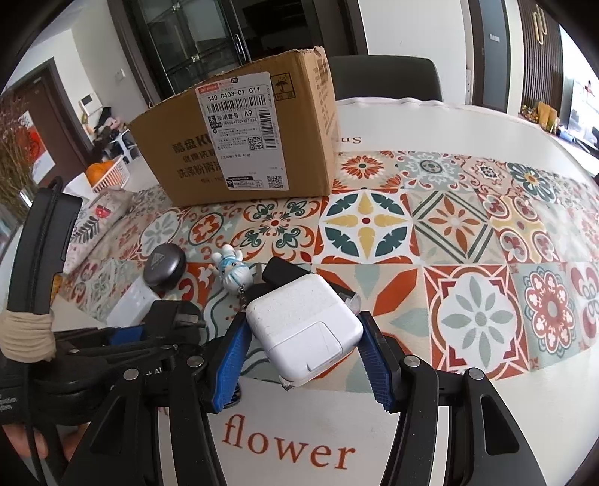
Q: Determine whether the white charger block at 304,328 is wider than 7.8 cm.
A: No
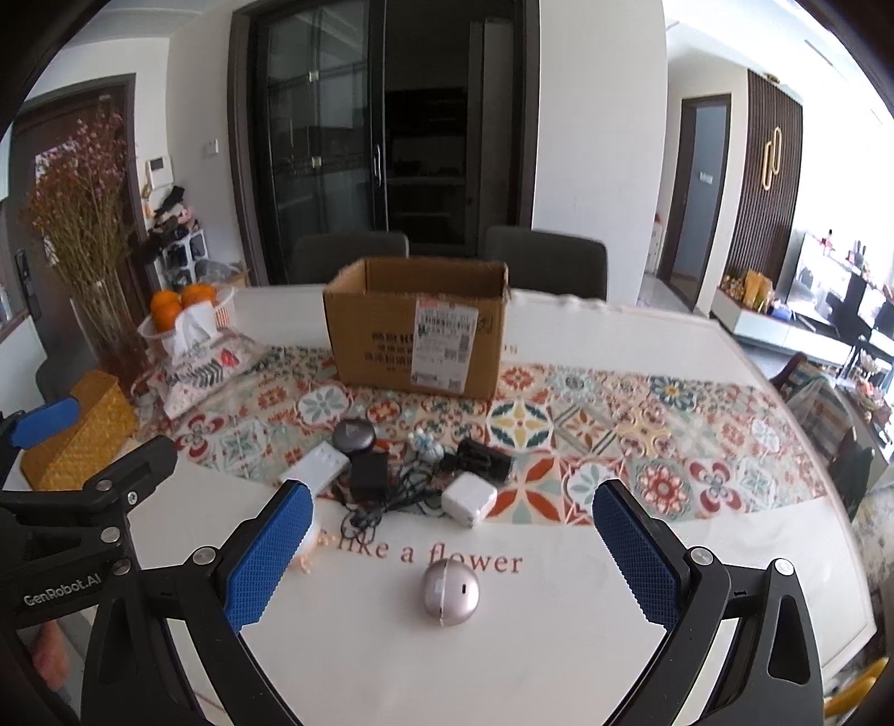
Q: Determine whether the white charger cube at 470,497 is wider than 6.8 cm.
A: No
